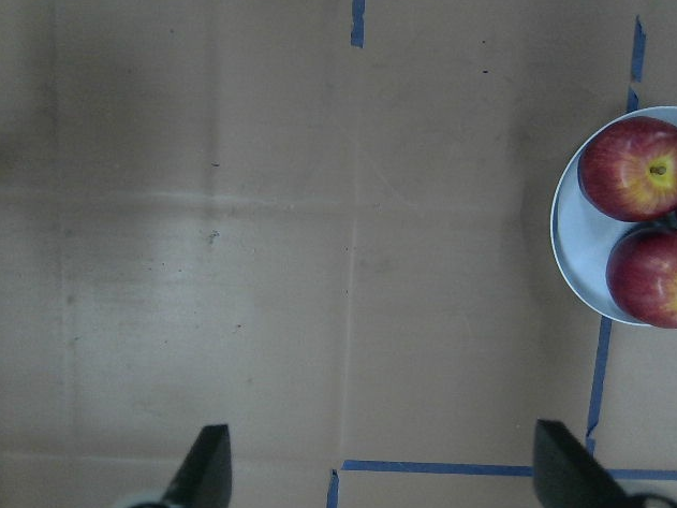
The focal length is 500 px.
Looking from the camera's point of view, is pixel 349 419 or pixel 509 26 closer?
pixel 509 26

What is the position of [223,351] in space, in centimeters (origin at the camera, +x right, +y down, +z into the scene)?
(-10.3, 8.7, 44.6)

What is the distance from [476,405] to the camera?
1.488 feet

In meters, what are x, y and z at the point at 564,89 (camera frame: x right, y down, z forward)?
(0.190, -0.138, 0.416)

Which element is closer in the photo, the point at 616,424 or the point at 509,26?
the point at 509,26

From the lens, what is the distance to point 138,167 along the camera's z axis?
1.391 ft

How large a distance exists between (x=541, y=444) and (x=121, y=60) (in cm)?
42.0

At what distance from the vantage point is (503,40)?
1.349 ft

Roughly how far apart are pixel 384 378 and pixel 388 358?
20mm

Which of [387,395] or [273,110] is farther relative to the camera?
[387,395]

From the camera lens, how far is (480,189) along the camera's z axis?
1.403ft

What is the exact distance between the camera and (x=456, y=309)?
442mm

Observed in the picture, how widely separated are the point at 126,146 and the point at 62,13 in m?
0.117

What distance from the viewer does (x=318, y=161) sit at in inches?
16.70

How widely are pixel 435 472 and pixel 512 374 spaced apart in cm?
11.6

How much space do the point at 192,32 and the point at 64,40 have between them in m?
0.106

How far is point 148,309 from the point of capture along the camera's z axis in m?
0.440

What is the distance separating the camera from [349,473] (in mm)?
462

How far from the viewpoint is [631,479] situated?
1.520 ft

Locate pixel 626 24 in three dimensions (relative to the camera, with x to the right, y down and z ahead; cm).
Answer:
(23.8, -19.1, 41.0)

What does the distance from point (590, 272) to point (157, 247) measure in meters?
0.376
